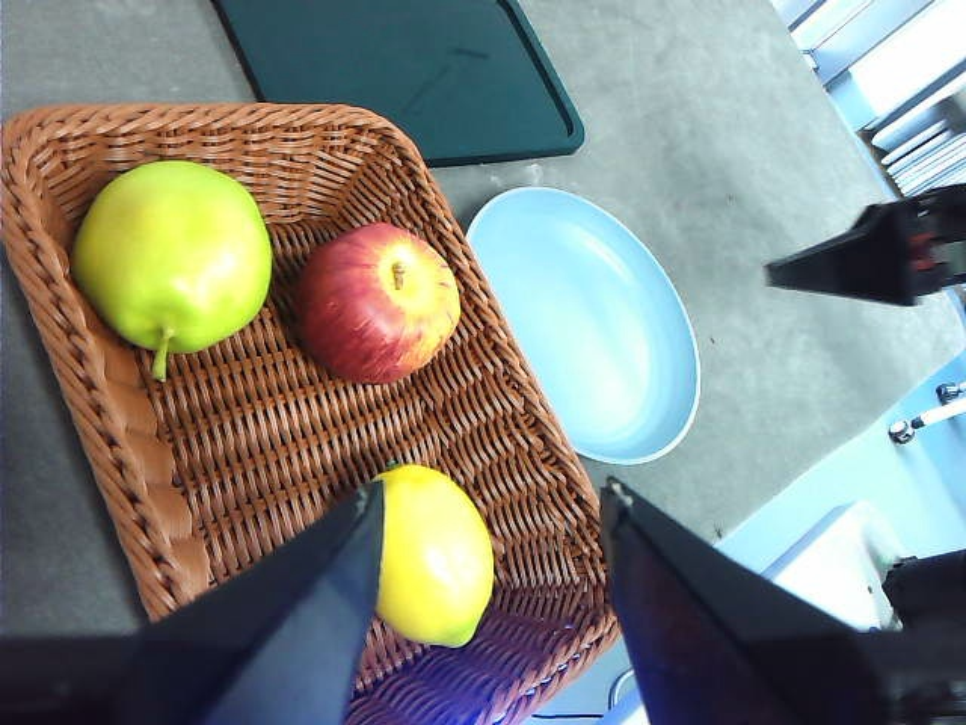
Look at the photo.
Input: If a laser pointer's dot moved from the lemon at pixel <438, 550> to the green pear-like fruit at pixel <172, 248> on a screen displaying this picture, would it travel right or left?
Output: left
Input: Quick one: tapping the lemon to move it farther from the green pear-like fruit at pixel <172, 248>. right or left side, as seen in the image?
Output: left
